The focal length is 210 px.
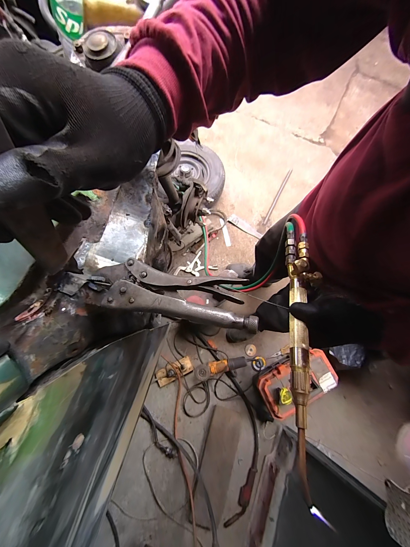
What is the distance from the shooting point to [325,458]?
835 millimetres

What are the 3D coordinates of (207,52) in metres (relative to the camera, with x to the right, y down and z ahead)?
(0.002, -0.202, 0.191)

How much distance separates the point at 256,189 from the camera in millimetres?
1601

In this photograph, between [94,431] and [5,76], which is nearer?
[5,76]

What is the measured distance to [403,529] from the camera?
531mm

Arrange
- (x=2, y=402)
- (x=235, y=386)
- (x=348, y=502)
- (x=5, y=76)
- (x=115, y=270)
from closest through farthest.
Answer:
(x=5, y=76) < (x=2, y=402) < (x=115, y=270) < (x=348, y=502) < (x=235, y=386)

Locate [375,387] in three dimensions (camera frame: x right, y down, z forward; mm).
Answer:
(964, 648, 1189)

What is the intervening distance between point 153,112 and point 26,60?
0.08 m

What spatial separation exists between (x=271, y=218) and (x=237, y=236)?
31.4 cm

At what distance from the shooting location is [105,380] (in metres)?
0.27

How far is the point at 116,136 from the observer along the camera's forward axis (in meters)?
0.14

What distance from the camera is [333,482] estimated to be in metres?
0.74

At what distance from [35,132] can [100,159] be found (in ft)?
0.11

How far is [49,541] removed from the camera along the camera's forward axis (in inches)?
9.65

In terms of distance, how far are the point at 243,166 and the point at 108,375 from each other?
1.71 meters

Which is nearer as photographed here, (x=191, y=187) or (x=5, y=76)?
(x=5, y=76)

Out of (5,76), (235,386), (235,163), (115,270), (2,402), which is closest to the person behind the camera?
(5,76)

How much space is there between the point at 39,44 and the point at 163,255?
2.723 ft

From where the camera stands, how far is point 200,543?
939 millimetres

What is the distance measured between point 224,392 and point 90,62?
1348 mm

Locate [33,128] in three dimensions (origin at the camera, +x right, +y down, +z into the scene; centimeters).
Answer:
(-9.8, -8.3, 12.0)

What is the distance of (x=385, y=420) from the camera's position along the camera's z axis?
44.95 inches

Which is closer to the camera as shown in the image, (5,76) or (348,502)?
(5,76)
